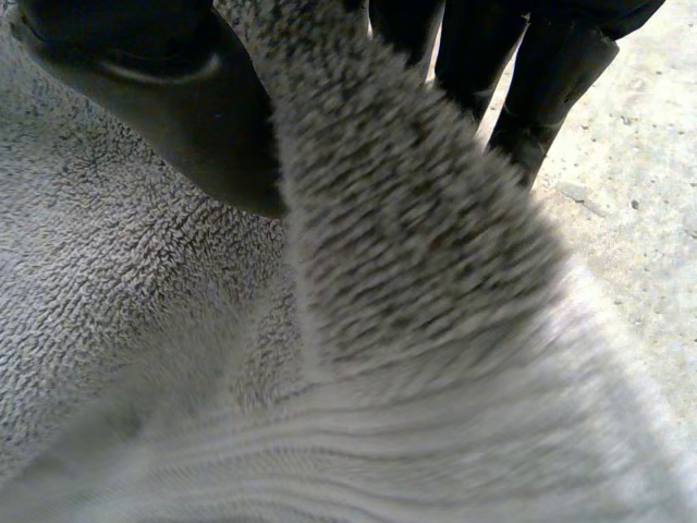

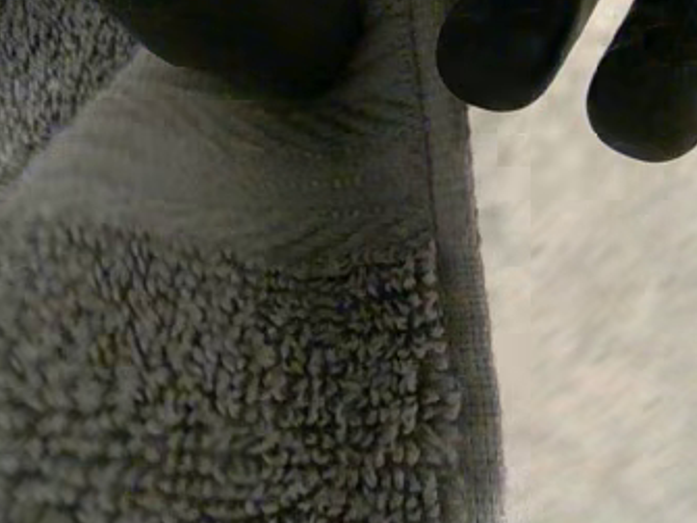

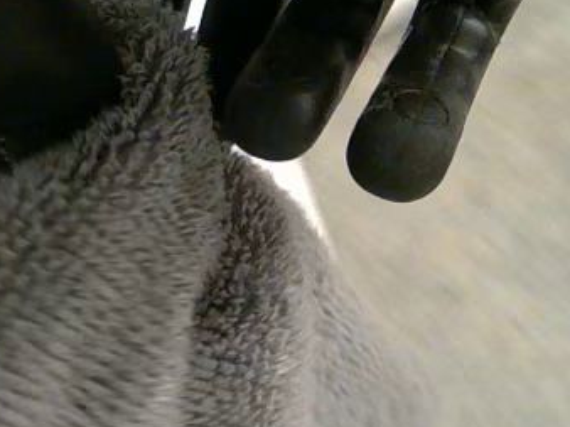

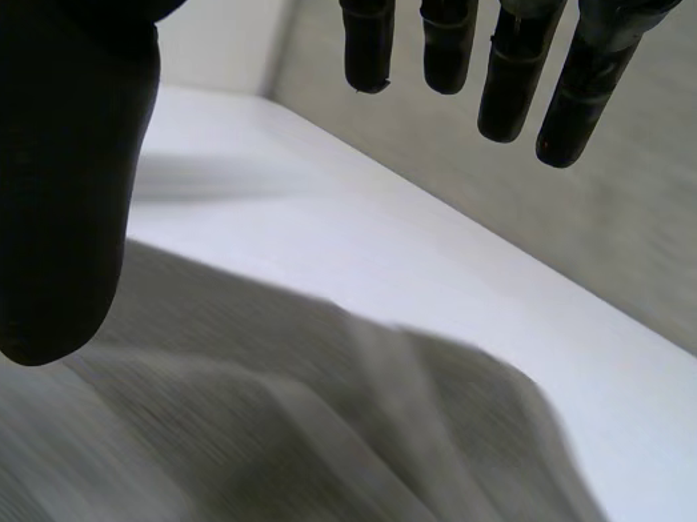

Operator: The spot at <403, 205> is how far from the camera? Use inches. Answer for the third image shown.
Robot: 30
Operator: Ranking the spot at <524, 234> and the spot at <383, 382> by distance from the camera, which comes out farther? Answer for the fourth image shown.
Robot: spot at <524, 234>
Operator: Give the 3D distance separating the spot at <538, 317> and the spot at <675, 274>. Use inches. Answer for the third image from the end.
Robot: 4
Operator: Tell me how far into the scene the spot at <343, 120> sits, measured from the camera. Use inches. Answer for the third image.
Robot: 33
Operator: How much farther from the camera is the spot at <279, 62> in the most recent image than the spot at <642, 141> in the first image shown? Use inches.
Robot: 15
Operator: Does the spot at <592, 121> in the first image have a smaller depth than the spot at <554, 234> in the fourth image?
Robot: yes
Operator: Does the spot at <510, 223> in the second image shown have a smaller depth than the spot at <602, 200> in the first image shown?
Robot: no
